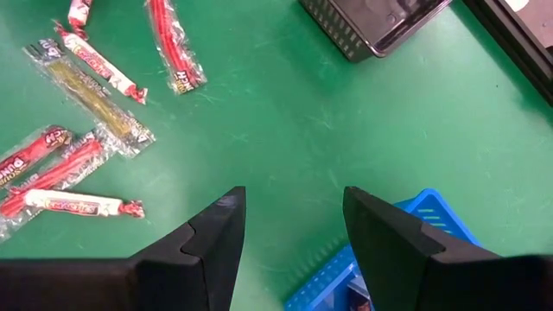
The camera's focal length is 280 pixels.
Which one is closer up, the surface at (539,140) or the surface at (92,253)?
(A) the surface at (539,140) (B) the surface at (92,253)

B

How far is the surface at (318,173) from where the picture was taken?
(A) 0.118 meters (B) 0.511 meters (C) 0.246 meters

C

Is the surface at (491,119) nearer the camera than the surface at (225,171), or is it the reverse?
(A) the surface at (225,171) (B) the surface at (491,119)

A

